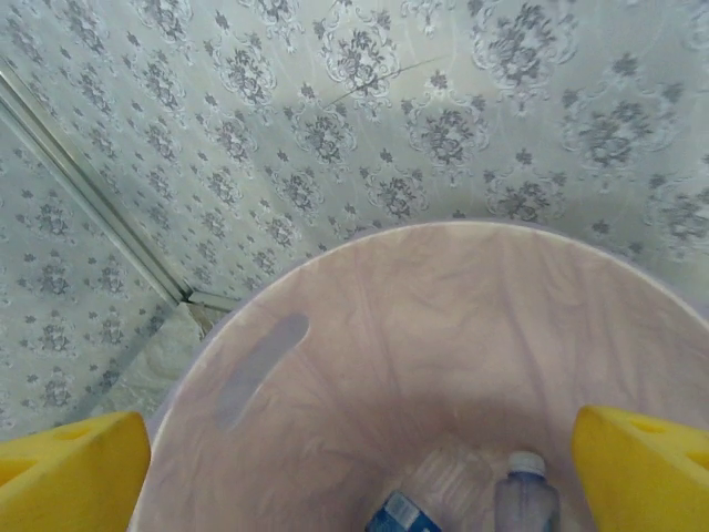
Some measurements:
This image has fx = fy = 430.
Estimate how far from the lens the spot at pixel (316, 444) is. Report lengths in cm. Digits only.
33.9
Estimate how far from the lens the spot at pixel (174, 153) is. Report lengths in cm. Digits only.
51.1
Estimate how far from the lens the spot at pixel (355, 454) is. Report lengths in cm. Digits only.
38.0
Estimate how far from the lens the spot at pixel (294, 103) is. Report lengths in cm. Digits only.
38.1
